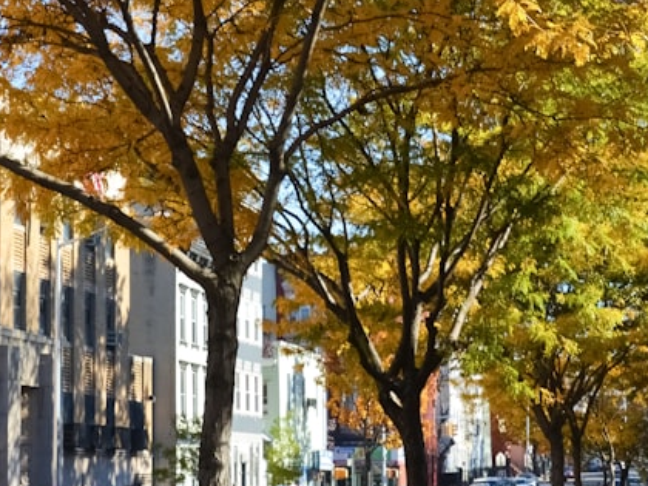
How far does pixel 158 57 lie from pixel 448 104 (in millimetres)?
2544

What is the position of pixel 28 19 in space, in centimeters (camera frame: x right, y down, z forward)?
(-225, -171, 1400)

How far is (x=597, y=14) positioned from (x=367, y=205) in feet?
14.3

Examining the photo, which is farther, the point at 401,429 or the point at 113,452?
the point at 113,452

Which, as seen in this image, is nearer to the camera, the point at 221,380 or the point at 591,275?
the point at 221,380

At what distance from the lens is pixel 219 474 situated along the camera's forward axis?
13.0m

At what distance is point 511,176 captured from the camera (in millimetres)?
20956

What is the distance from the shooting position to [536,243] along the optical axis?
2357 cm

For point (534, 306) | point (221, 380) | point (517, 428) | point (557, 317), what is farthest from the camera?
point (517, 428)

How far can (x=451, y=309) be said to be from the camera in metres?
30.8

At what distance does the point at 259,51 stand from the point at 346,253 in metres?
7.63

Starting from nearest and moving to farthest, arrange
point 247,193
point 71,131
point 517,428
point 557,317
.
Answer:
point 71,131 < point 247,193 < point 557,317 < point 517,428

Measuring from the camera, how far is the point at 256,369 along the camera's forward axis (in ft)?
261

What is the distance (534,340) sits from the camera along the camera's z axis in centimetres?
3600

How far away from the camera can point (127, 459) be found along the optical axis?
6524cm

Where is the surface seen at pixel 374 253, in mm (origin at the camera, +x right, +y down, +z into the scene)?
(658, 143, 24177)

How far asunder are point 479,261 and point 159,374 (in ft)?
149

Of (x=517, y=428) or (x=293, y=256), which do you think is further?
(x=517, y=428)

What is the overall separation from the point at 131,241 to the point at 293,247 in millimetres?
2148

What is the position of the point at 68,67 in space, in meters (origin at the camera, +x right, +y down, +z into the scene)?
(-2.12, -1.46, 15.23)

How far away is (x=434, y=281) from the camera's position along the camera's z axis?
21.5 metres

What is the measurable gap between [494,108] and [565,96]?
2.76ft

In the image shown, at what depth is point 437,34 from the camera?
1502 cm
